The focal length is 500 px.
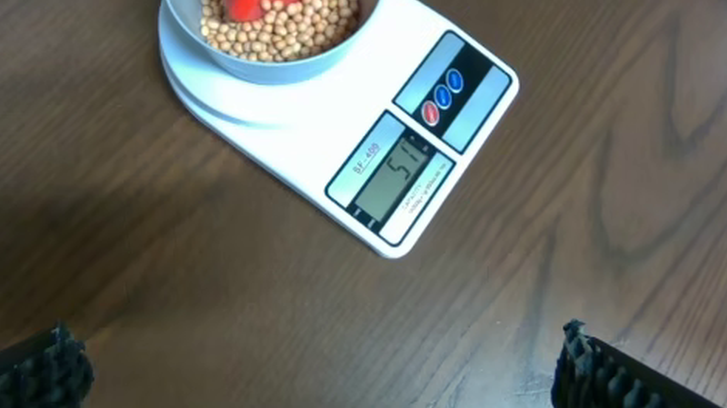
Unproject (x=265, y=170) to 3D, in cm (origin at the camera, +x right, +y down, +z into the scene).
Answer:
(-6.3, -2.1, 31.7)

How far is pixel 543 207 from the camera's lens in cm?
33.4

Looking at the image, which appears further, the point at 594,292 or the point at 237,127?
the point at 594,292

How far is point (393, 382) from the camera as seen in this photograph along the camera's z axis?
295 mm

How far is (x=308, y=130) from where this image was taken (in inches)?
11.92

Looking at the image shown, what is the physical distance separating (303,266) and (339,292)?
1.05 inches

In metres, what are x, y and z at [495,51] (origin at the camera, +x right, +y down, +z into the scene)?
(0.093, -0.108, 0.360)

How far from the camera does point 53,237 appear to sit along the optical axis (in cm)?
29.0

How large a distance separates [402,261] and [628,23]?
250 millimetres

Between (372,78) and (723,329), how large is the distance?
26.8 centimetres

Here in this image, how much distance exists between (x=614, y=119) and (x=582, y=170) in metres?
0.05

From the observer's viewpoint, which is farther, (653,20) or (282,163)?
(653,20)

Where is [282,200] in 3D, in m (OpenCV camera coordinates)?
(-0.052, -0.003, 0.314)

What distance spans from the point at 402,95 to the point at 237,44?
106 mm

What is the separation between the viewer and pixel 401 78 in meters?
0.32

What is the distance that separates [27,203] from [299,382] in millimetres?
199

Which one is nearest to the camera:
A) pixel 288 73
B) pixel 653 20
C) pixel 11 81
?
pixel 288 73

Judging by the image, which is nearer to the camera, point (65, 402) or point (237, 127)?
point (65, 402)

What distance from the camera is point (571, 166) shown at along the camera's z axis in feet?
1.13

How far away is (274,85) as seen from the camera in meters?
0.28

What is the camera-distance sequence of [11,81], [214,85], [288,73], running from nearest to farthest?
[288,73], [214,85], [11,81]

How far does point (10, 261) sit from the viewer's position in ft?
0.93

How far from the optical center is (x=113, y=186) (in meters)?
0.30
